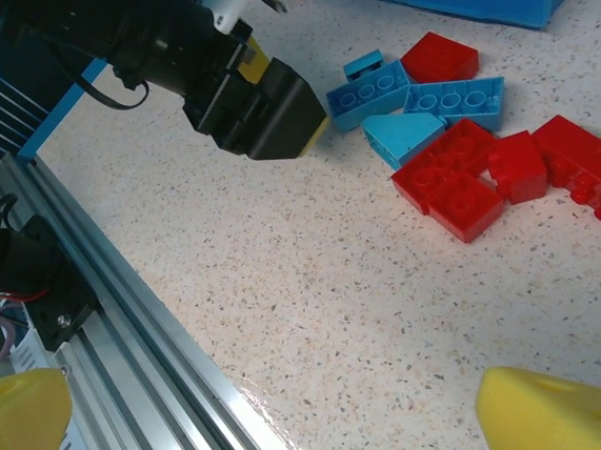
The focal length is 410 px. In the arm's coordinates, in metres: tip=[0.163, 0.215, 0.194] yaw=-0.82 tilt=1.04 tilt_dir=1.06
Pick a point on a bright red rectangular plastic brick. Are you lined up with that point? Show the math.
Bright red rectangular plastic brick: pixel (466, 205)
Spot straight below the gripper: (419, 433)
Offset right in the image ≈ 0.055 m
Offset up in the image ≈ 0.125 m
Image right, in the arm's axes = (cos(yaw), sin(yaw)) = (cos(-0.82), sin(-0.82)) = (0.682, -0.731)
Image up, in the arm's axes = (-sin(yaw), cos(yaw)) = (0.731, 0.682)
Move = offset right · image right + offset up · image up = 0.055 · (0.682, -0.731) + 0.125 · (0.731, 0.682) = (0.129, 0.045) m
New position = tip + move = (0.163, 0.215) + (0.129, 0.045) = (0.292, 0.260) m
Length of the move = √(0.129² + 0.045²) = 0.137 m
Lined up (within 0.02 m)? 0.137 ≥ 0.02, so no
